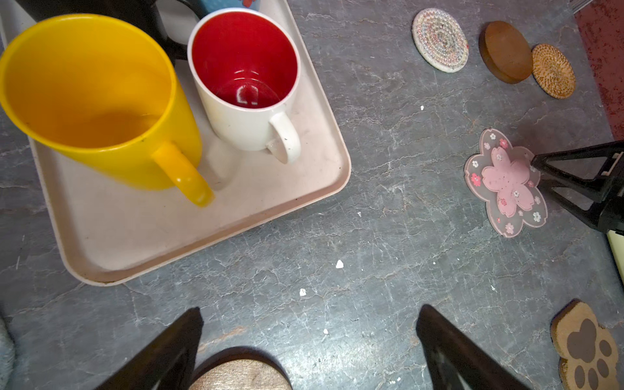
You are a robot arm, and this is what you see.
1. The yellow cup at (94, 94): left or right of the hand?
left
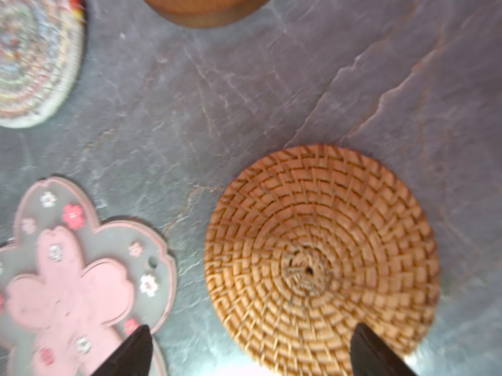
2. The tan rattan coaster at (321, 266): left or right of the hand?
right
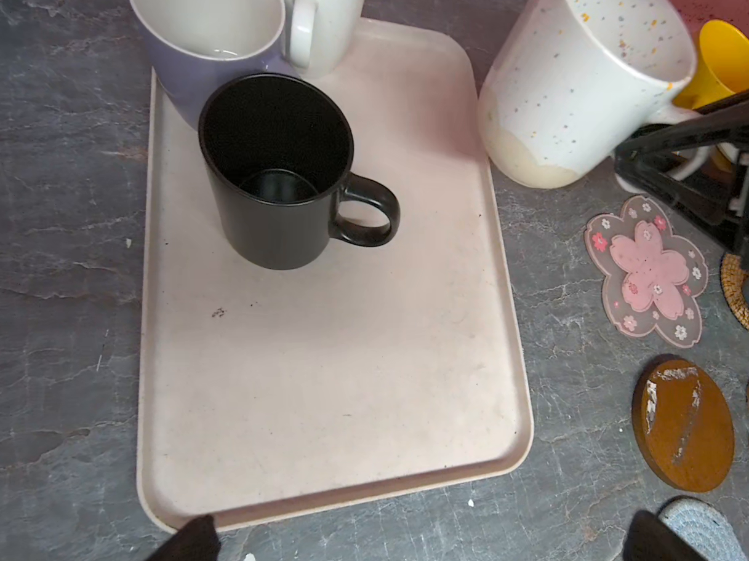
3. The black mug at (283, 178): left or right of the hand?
left
